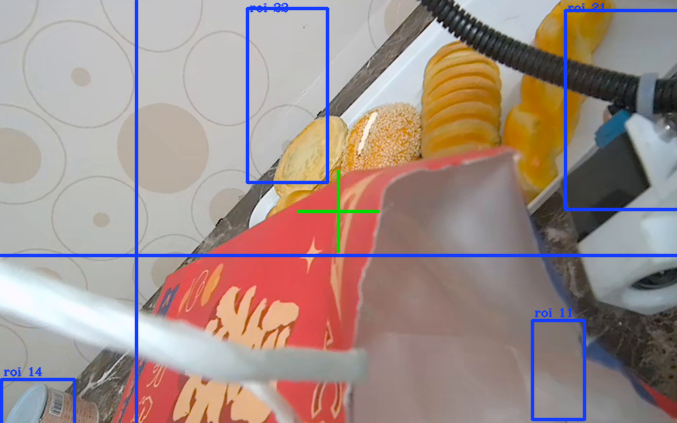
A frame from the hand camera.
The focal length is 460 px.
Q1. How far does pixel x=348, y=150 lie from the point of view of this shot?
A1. 391 mm

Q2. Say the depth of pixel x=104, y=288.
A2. 604 mm

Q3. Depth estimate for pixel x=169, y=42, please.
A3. 539 mm

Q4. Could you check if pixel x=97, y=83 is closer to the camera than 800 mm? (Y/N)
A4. Y

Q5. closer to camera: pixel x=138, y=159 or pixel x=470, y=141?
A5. Pixel x=470, y=141

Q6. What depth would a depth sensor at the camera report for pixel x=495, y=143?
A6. 351 mm

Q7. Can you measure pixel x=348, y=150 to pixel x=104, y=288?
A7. 405 mm

